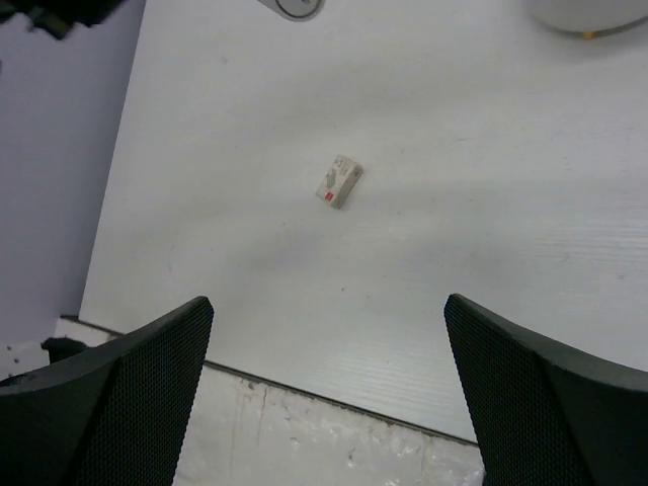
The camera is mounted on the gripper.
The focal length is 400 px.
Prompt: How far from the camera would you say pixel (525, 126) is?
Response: approximately 36 cm

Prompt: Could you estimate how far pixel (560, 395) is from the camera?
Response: approximately 7 cm

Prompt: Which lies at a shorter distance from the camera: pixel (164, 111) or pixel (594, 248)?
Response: pixel (594, 248)

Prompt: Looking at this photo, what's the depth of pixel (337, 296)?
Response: approximately 43 cm

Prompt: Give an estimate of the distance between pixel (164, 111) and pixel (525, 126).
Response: approximately 61 cm

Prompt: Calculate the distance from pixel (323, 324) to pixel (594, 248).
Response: approximately 26 cm

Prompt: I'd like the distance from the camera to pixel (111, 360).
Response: approximately 9 cm

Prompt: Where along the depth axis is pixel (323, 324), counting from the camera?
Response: approximately 44 cm

